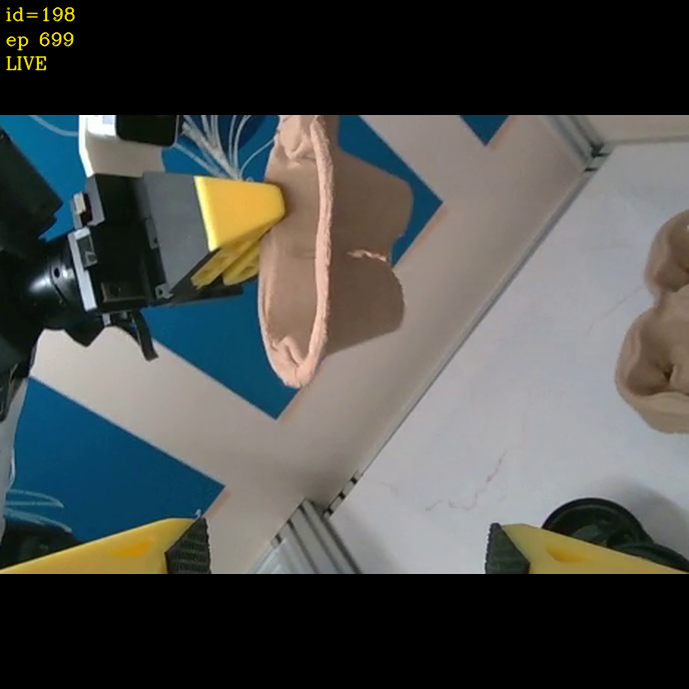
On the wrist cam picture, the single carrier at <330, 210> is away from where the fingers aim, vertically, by 0.9 inches up.
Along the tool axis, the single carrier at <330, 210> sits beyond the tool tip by 5.0 inches.
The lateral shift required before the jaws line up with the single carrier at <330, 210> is 0.2 inches left.
